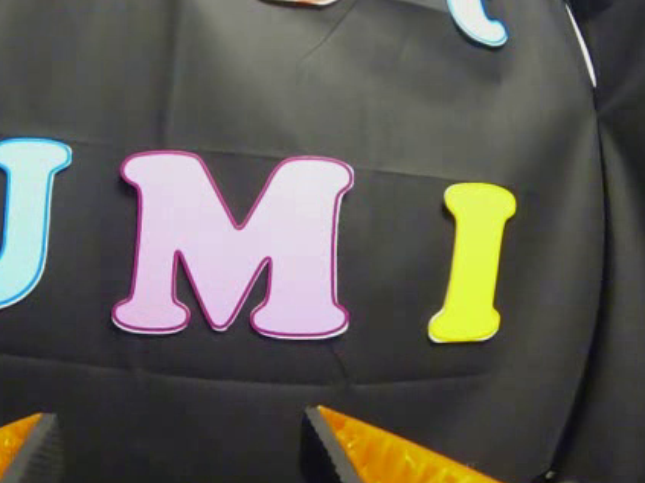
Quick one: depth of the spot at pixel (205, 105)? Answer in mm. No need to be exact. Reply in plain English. The depth is 754mm.
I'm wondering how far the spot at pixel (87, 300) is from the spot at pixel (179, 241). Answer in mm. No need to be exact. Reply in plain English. About 172mm apart.
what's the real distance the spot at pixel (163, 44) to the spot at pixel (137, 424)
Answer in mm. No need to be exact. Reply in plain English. About 706mm apart.
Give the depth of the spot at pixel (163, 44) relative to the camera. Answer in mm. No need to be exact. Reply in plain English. 745mm from the camera.
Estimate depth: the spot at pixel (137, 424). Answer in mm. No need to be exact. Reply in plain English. Depth: 671mm.
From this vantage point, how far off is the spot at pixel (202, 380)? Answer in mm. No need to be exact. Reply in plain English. I'd say 706mm.
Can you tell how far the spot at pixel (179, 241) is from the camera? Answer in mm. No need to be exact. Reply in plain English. About 716mm from the camera.
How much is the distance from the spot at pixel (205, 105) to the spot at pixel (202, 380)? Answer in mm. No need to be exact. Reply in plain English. Approximately 492mm.
